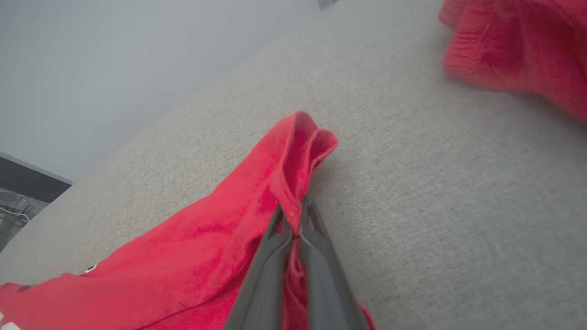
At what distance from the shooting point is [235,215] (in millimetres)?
138

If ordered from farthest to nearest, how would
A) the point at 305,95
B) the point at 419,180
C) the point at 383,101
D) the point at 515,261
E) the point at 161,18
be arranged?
the point at 161,18 → the point at 305,95 → the point at 383,101 → the point at 419,180 → the point at 515,261

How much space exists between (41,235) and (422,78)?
0.565 metres

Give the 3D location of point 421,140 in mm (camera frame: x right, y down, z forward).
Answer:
(75, -25, 131)

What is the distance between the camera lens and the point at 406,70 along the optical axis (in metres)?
0.158

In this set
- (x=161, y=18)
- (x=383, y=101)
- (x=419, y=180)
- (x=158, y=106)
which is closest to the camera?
(x=419, y=180)

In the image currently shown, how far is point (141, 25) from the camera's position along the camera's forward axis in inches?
18.26

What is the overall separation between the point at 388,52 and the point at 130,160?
0.336 m

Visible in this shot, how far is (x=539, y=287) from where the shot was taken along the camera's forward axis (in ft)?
0.273

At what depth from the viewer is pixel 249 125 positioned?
206mm

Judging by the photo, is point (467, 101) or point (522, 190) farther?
point (467, 101)

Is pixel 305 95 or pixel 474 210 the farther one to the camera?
pixel 305 95

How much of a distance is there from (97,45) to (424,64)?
2.139 feet

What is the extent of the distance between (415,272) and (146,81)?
0.688 metres

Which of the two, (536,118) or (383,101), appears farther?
(383,101)

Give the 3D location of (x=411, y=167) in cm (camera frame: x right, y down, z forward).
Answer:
(6.6, -0.9, 12.6)

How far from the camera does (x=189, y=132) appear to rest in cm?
25.6

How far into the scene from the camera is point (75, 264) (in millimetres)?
244

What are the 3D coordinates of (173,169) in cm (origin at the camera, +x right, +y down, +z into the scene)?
(-12.3, -1.4, 23.0)

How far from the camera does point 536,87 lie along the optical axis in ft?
0.347

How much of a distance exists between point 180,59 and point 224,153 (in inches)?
18.58

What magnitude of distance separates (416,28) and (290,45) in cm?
12.8

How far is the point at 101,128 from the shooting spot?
2.077ft
